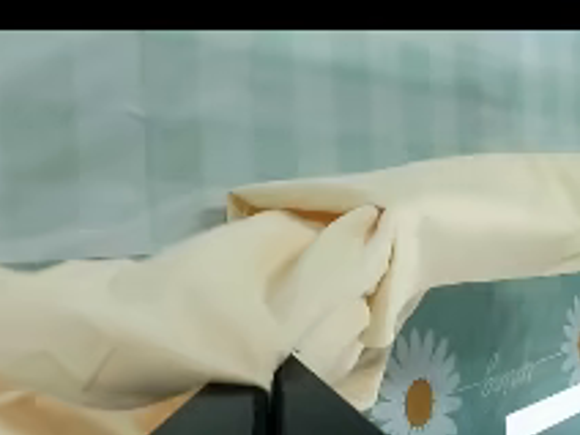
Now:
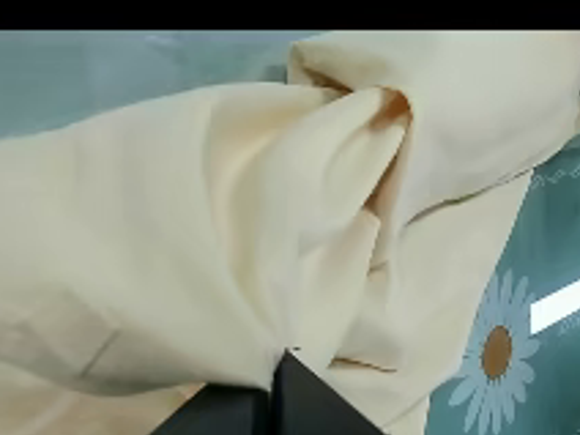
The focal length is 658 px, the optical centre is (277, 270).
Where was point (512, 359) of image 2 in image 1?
[435, 412]
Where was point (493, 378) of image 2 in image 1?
[417, 426]
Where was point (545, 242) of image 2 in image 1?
[465, 310]
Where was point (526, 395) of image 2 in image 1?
out of view
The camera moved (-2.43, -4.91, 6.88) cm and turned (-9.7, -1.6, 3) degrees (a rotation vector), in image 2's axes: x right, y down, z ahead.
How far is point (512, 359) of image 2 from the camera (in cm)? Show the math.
In image 1: (435, 412)
Lens distortion: small
Corrected for the turn = (435, 412) rotated by (9.7, 1.6, -3) degrees = (455, 290)
Shift in y = 290 - 359 = -69 px
Pixels from centre = 290 - 270 = 20 px
Depth = (focal length × move down - pixels from centre × move ahead) / shift = (658 × (-4.91) - 20 × 6.88) / (-69) = (-3230.78 - 137.6) / (-69) = -3368.38 / (-69) = 48.8 cm
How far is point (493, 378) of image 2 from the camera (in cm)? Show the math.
In image 1: (417, 426)
Lens distortion: small
Corrected for the turn = (417, 426) rotated by (9.7, 1.6, -3) degrees = (438, 305)
Shift in y = 305 - 378 = -73 px
Pixels from centre = 305 - 270 = 35 px
Depth = (focal length × move down - pixels from centre × move ahead) / shift = (658 × (-4.91) - 35 × 6.88) / (-73) = (-3230.78 - 240.8) / (-73) = -3471.58 / (-73) = 47.6 cm
